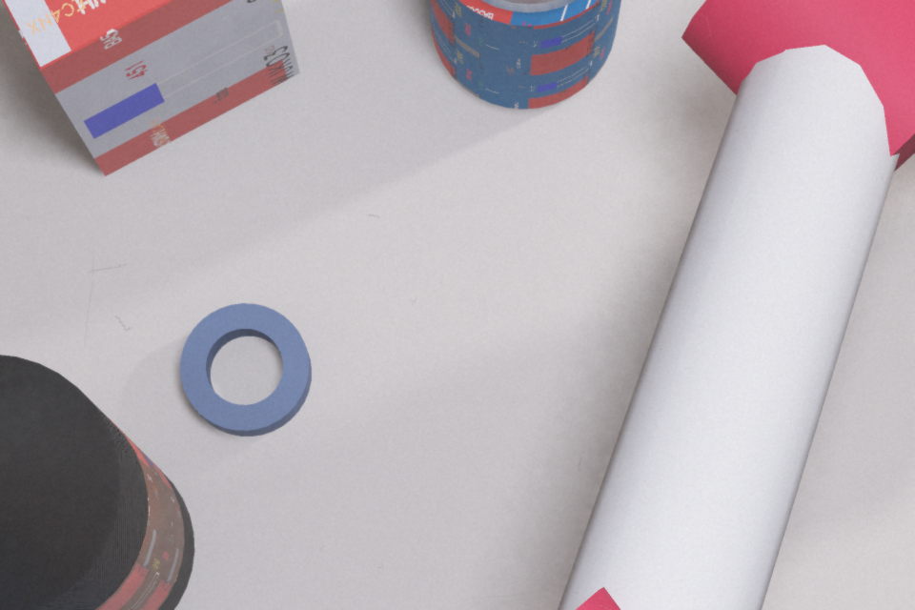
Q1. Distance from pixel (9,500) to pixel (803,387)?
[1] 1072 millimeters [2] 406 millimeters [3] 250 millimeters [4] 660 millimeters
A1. [3] 250 millimeters

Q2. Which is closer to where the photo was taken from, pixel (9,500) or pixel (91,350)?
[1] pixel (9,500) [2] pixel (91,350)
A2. [1] pixel (9,500)

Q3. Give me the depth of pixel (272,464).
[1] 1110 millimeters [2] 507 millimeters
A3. [1] 1110 millimeters

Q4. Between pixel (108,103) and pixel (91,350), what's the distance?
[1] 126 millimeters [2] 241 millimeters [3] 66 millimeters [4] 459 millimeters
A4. [1] 126 millimeters

